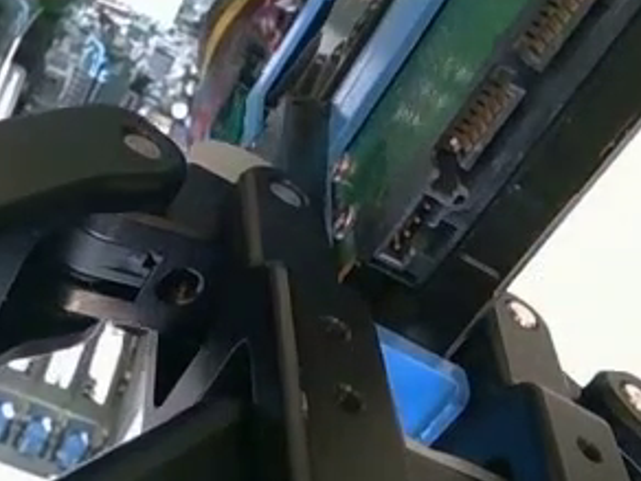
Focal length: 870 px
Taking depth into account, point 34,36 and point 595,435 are 37.2 centimeters apart.
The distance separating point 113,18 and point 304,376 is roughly 41.3 centimeters.
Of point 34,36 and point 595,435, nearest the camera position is point 595,435.
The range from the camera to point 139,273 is 11.1 centimeters.
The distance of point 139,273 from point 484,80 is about 5.1 centimeters.
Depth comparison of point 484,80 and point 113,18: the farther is point 113,18.
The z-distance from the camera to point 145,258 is 10.9 centimeters.
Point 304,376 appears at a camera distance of 8.6 centimeters.
